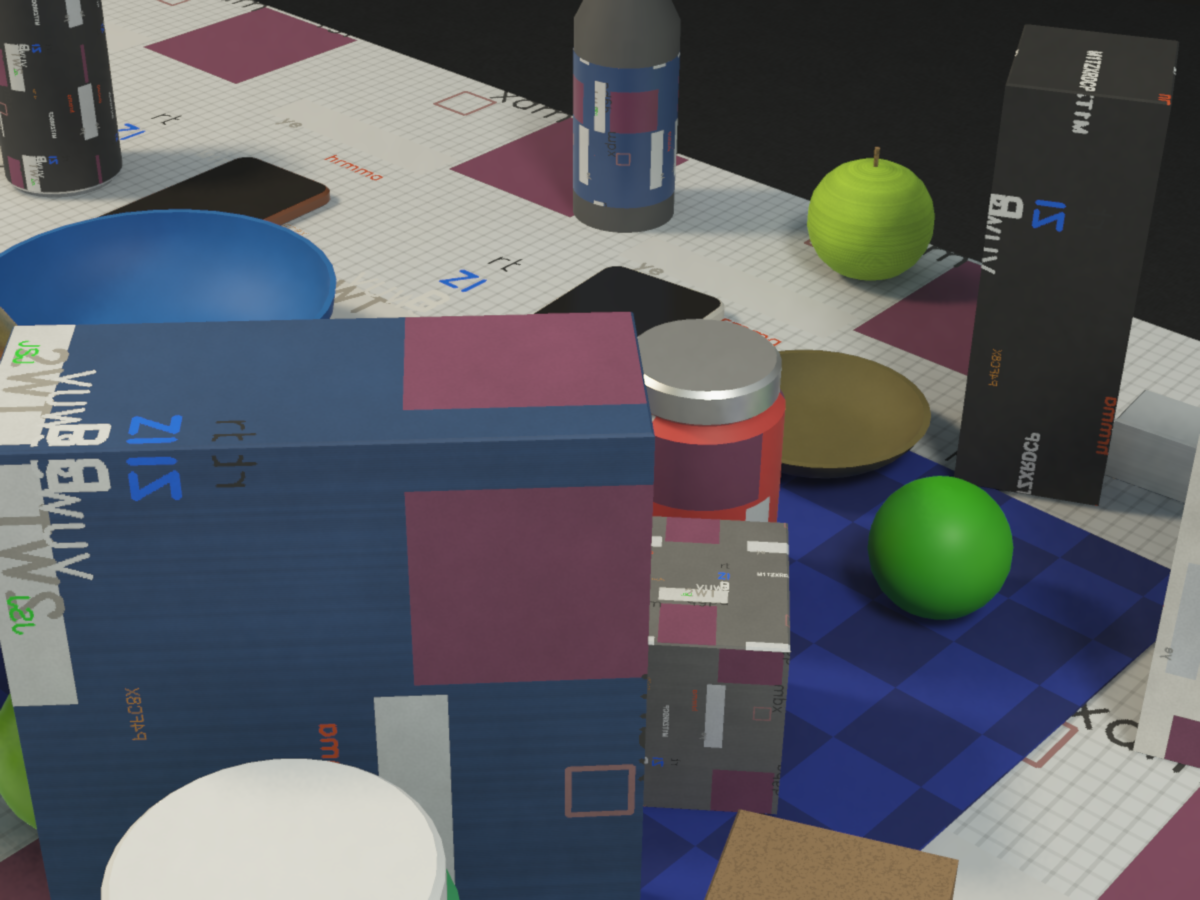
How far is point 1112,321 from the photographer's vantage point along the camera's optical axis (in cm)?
80.1

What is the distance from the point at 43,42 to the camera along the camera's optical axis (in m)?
1.049

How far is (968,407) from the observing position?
2.760 ft

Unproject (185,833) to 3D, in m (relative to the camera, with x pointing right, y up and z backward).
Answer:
(-0.098, -0.091, -0.461)

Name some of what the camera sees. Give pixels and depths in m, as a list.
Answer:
- ball [940, 547]: 0.744 m

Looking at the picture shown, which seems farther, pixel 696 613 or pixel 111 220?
pixel 111 220

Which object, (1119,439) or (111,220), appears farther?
(111,220)

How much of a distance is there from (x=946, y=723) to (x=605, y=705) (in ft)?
0.778

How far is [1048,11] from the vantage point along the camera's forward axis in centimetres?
321.7

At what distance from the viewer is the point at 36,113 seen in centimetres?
107.0

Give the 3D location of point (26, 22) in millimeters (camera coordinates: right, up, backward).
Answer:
(-307, 229, -1042)

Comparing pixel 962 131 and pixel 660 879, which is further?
pixel 962 131

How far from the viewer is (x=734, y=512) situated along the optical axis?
2.427ft

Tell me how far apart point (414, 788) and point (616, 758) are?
0.186ft

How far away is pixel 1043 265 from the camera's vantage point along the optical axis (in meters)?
0.797

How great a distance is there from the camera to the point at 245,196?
1.087m

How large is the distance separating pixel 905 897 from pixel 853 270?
52.3 centimetres

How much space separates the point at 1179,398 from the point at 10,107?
0.640 m
